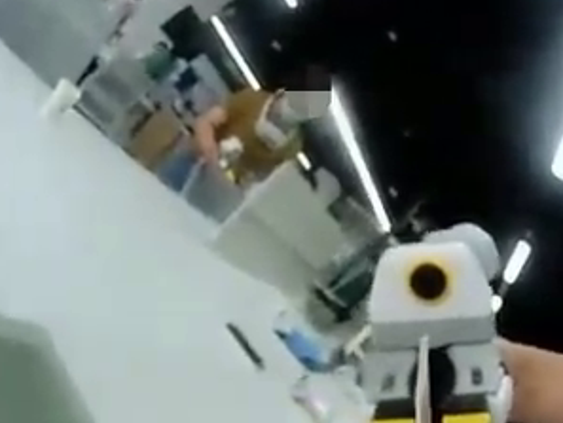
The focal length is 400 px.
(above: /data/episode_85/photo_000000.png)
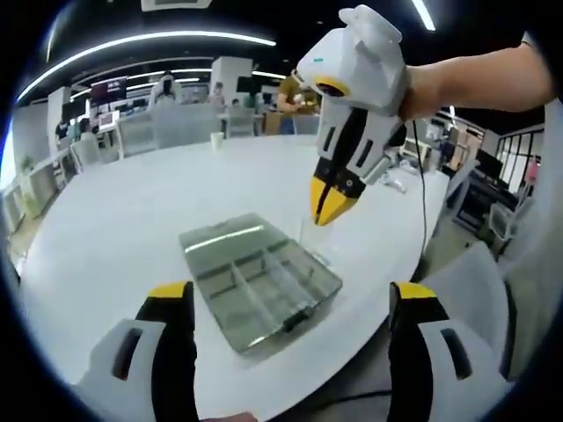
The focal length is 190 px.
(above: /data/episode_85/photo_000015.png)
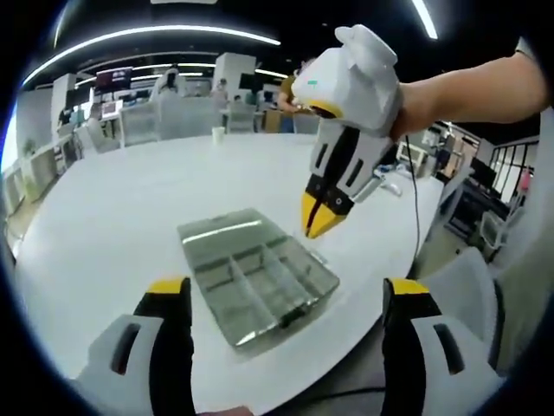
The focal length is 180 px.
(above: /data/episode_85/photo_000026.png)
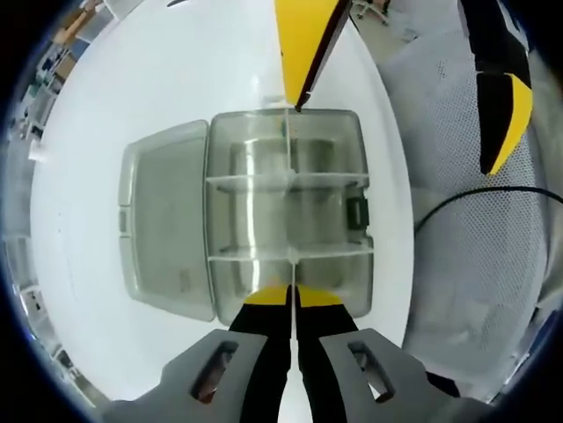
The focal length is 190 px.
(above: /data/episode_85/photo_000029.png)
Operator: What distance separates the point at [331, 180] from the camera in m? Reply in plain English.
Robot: Around 0.14 metres.
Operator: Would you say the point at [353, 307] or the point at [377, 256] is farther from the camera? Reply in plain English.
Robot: The more distant is the point at [377, 256].
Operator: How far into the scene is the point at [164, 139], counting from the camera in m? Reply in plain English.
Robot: Maybe 0.14 metres.
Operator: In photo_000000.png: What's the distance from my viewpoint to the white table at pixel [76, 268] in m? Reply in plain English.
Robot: The camera is 0.50 metres from the white table at pixel [76, 268].
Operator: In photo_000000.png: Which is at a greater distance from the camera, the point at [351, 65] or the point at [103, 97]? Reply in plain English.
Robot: The more distant is the point at [351, 65].
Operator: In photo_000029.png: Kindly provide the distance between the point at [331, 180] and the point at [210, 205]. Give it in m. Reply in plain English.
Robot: It's about 0.09 metres.
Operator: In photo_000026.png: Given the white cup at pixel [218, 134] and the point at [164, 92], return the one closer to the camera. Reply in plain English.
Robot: the white cup at pixel [218, 134]
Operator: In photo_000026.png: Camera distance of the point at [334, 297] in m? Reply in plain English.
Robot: Maybe 0.25 metres.
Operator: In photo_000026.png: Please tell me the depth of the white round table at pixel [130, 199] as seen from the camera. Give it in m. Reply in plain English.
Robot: Estimated at 0.36 metres.
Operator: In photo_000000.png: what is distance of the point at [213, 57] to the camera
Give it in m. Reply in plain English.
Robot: 4.94 metres from the camera.
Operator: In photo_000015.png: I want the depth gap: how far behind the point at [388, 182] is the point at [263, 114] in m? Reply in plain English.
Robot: It's 3.22 metres farther away.
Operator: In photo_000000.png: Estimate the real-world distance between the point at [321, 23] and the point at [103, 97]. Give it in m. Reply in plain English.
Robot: It's about 2.80 metres.
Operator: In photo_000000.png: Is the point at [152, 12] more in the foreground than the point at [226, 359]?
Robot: no
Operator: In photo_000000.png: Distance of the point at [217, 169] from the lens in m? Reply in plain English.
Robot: Its depth is about 1.68 metres.
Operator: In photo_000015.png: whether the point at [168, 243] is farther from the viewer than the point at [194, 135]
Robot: no
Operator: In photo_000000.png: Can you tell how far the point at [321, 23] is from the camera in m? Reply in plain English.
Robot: I'd say 4.47 metres.
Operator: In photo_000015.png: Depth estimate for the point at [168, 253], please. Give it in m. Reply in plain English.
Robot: Close to 0.28 metres.
